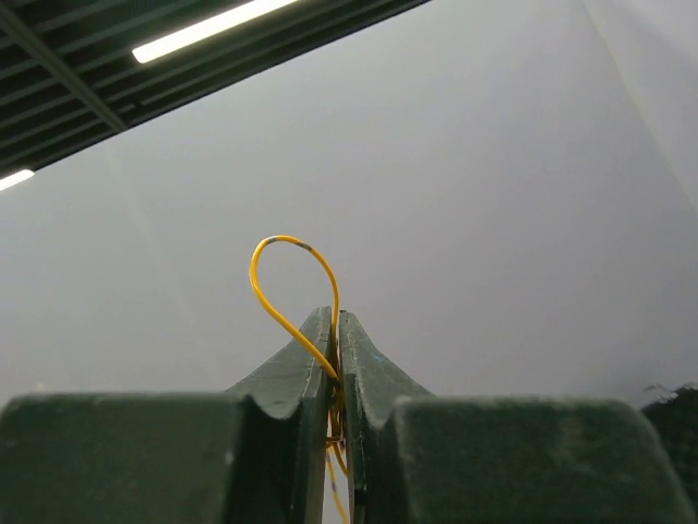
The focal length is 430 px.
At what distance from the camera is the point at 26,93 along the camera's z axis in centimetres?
187.8

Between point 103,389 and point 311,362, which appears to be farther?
point 103,389

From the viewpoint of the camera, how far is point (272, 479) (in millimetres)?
39

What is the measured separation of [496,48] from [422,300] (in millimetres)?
439

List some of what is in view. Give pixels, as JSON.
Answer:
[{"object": "yellow wire", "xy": [336, 293]}]

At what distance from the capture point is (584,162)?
70.2 centimetres

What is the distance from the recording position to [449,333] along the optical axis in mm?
663

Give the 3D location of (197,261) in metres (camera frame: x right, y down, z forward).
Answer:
(-0.215, -0.007, 0.645)

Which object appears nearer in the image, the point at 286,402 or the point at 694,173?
the point at 286,402

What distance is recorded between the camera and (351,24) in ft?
7.851

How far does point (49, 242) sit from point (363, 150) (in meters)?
0.497

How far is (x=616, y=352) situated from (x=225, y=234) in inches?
25.48

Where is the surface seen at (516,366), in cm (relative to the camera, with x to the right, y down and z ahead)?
(27.6, 15.7, 66.7)

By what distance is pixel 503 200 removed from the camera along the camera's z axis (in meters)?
0.687

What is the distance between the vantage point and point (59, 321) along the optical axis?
62.6 centimetres

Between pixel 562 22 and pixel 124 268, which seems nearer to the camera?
pixel 124 268

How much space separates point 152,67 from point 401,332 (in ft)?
6.997

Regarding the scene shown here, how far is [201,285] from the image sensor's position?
2.108 feet
